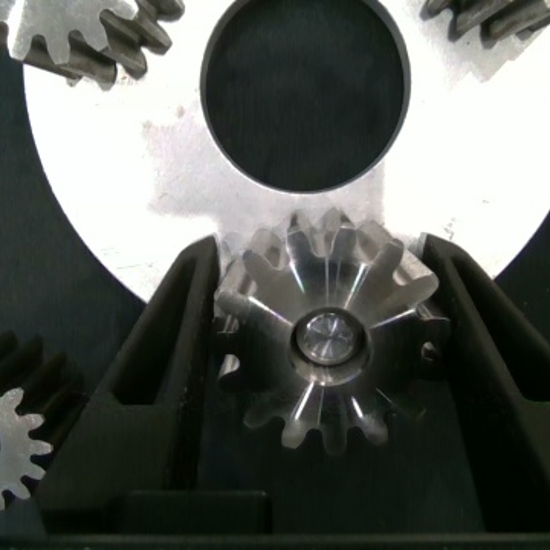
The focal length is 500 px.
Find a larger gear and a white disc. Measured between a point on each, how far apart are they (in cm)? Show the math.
Larger gear: pixel (332, 327), depth: about 9.9 cm
White disc: pixel (465, 181), depth: about 11.9 cm
Difference in the image plane: about 4.8 cm
Depth difference = 11.9 - 9.9 = 2.0 cm
Straight-line distance = sqrt(difference in the image plane^2 + depth difference^2) = sqrt(4.8^2 + 2.0^2) = 5.2 cm
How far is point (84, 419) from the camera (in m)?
0.074
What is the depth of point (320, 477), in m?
0.154
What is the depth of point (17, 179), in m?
0.136
